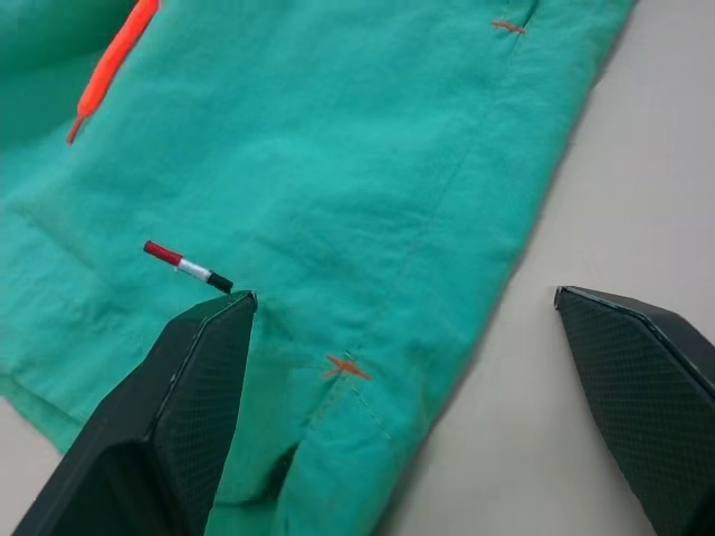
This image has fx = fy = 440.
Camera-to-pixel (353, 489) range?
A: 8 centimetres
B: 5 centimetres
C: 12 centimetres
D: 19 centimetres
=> A
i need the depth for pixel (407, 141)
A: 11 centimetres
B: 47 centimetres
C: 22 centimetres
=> A
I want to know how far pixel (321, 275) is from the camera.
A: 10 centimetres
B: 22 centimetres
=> A
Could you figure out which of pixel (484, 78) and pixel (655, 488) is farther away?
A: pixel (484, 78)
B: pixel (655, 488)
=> A
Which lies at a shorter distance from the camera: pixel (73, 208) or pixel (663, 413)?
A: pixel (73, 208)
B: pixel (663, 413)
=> B
